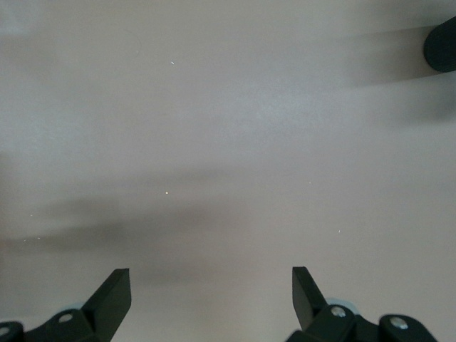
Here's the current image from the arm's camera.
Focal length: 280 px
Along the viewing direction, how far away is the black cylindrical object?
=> about 53.1 centimeters
